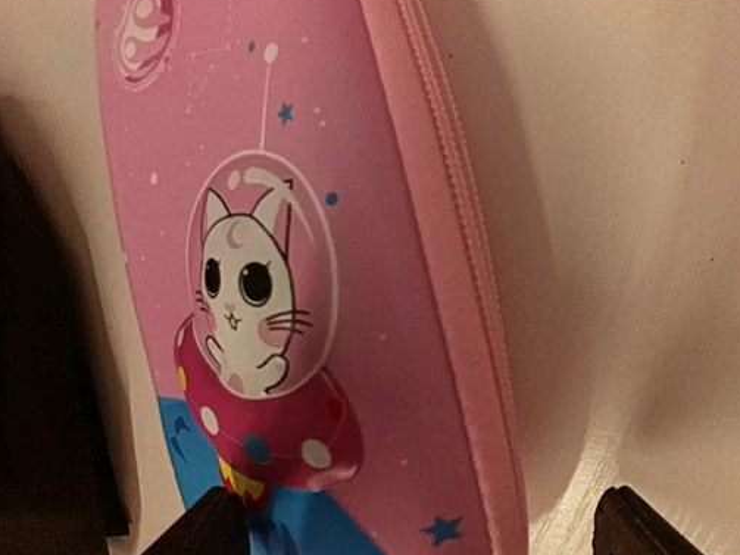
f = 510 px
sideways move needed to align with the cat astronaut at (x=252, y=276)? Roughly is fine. Left 0.04 m.
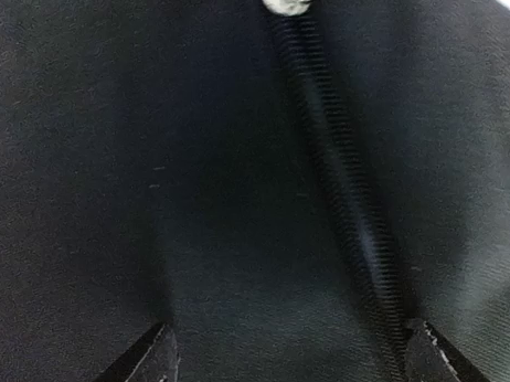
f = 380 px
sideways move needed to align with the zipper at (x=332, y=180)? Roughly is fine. Right 0.01 m.
